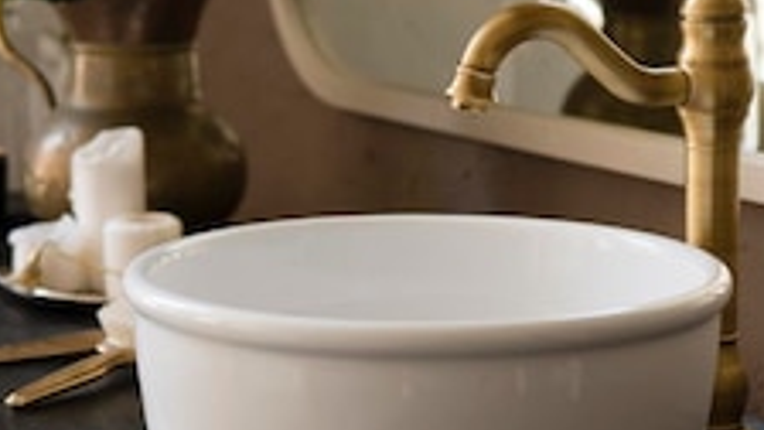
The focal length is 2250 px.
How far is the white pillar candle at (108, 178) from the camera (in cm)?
168.8
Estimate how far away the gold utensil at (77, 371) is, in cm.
144.9
